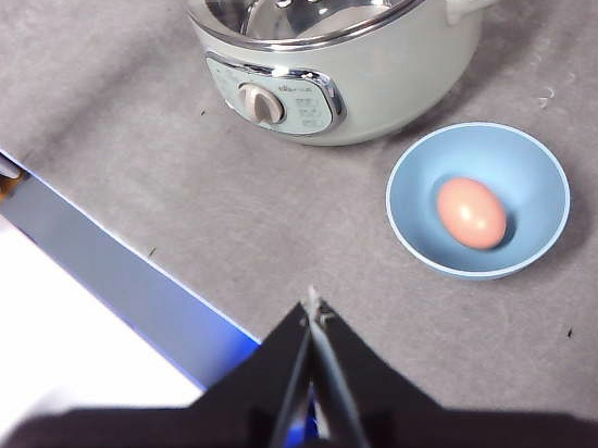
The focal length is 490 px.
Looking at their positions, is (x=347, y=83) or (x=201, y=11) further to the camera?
(x=201, y=11)

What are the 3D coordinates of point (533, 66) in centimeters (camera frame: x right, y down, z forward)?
(20.9, -14.0, 43.2)

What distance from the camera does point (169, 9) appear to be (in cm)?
60.6

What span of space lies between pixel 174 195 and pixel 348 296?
20.2cm

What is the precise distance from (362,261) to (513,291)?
0.374 feet

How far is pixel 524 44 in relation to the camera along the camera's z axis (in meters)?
0.45

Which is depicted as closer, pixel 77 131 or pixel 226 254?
pixel 226 254

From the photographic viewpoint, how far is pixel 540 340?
0.34 m

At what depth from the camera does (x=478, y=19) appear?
1.259 feet

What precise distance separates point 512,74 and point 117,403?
43.8 cm

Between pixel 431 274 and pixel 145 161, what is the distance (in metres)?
0.31

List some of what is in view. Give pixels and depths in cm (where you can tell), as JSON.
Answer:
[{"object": "brown egg", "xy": [472, 211], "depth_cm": 35.3}, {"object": "blue strip", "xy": [121, 275]}]

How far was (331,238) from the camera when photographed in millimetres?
412

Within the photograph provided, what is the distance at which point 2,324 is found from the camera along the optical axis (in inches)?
18.34

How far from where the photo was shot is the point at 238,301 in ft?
1.34

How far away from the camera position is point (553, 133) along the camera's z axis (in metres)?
0.40

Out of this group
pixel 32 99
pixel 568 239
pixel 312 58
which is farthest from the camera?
pixel 32 99

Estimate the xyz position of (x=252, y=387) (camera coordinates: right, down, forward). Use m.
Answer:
(-0.008, 0.028, 0.085)
